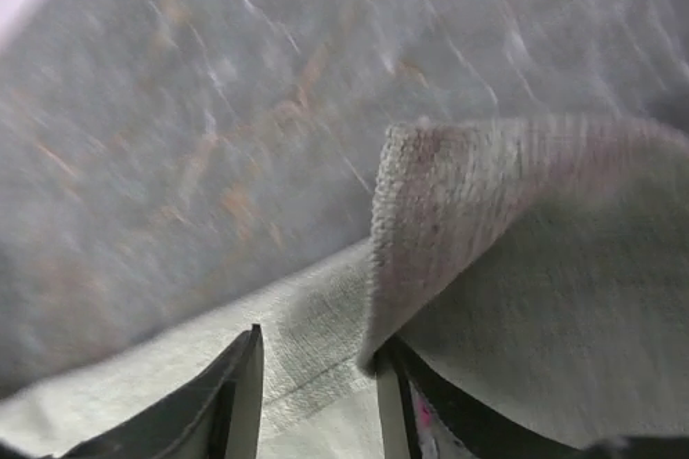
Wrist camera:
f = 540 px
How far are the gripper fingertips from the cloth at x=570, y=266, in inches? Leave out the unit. 2.7
